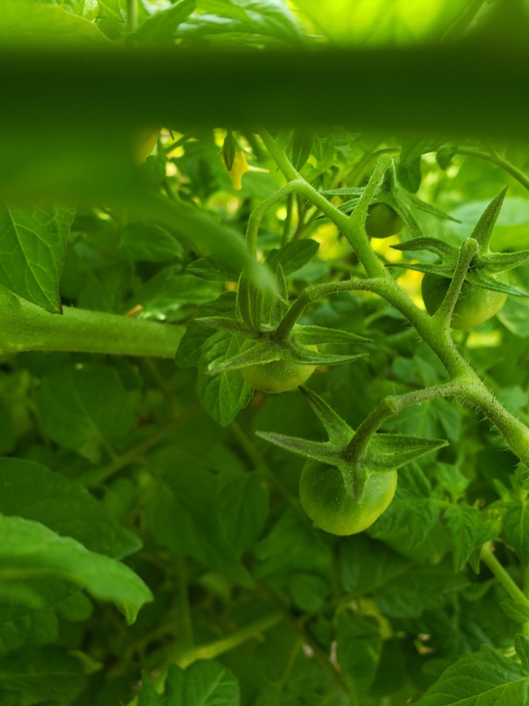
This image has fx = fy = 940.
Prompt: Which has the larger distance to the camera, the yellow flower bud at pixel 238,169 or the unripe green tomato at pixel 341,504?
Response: the yellow flower bud

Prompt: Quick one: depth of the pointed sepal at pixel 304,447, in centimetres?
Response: 15.4 cm

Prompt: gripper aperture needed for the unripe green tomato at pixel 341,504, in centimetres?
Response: 1.5 cm

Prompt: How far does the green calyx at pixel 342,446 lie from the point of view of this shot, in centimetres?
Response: 15.6 cm

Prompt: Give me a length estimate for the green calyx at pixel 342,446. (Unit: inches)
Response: 1.2 in

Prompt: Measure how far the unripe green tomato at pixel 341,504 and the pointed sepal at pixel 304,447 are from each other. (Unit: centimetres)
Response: 1.2 cm

